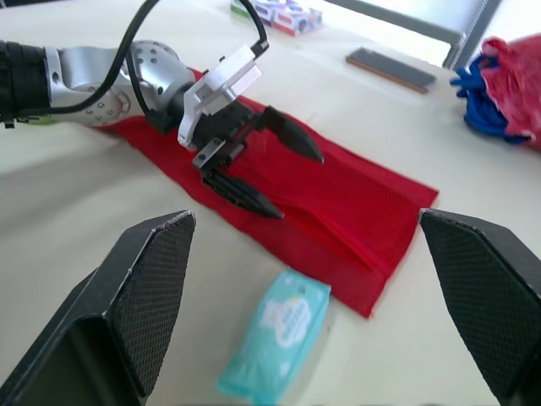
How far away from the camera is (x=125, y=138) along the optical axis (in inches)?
14.30

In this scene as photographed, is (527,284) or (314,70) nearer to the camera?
(527,284)

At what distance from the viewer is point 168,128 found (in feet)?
0.993

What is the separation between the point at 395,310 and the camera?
0.860 ft

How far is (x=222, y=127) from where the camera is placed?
0.934ft

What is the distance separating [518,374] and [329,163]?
31.5cm

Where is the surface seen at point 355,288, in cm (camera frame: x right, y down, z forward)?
(6.8, 7.0, 26.6)

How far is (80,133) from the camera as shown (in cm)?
36.8

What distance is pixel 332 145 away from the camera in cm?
40.1

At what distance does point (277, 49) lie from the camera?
599 millimetres

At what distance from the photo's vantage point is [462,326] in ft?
0.262

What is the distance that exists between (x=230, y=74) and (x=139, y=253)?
20.9 centimetres

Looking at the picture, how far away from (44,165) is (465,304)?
14.92 inches

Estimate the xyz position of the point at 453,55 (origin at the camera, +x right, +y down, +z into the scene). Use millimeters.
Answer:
(415, -336, 737)

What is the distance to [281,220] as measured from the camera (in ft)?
0.994

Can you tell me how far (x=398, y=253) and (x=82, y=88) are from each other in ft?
1.025

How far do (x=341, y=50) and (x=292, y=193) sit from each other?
0.439m

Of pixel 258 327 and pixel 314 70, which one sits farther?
pixel 314 70

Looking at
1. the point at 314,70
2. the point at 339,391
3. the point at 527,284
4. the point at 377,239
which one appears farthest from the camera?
the point at 314,70

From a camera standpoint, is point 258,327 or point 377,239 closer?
point 258,327

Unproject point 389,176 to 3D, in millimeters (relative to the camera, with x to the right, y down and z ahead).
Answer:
(136, -31, 377)

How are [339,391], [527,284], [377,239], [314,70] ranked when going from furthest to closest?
[314,70] > [377,239] > [339,391] > [527,284]
